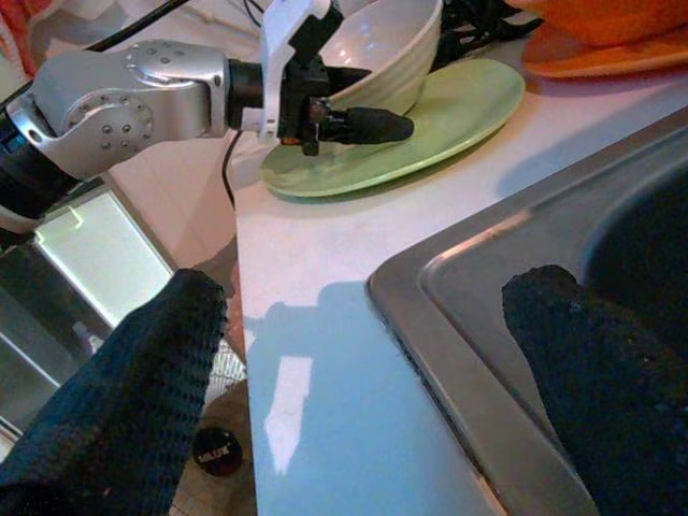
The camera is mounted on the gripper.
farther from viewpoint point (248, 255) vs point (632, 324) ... point (248, 255)
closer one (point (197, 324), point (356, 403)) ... point (197, 324)
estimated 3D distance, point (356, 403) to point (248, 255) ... 16 cm
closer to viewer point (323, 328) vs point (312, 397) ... point (312, 397)
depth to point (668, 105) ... 23 cm
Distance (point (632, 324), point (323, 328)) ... 14 cm
